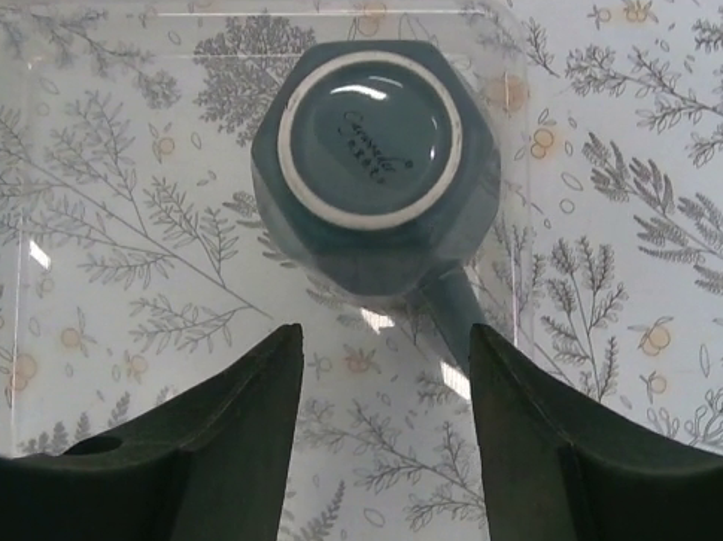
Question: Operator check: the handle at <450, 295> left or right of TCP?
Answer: right

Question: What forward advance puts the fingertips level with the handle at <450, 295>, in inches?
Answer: 1.0

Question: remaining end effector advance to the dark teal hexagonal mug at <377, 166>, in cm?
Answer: 3.3

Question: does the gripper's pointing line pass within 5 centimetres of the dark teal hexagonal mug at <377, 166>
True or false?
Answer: true

